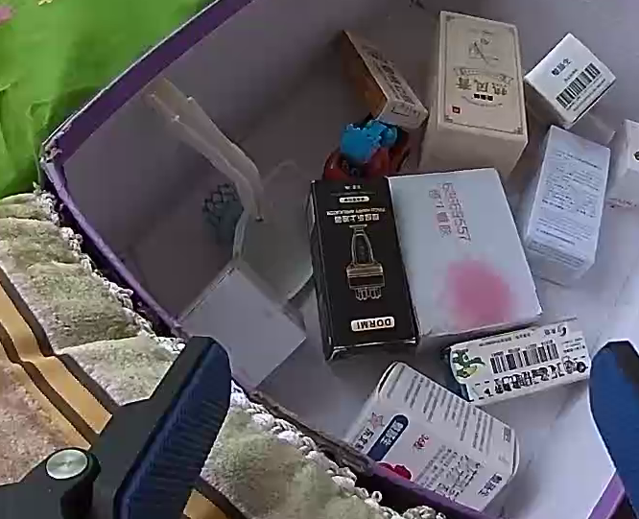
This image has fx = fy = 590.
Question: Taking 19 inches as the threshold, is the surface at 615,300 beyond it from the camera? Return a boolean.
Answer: False

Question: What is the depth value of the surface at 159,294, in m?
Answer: Roughly 0.30 metres.

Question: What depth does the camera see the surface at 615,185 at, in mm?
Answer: Roughly 328 millimetres.

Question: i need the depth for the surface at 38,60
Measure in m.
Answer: Roughly 0.23 metres.

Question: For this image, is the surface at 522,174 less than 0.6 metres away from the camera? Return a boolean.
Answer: True

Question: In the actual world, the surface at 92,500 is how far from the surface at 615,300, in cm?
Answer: Roughly 31 centimetres.

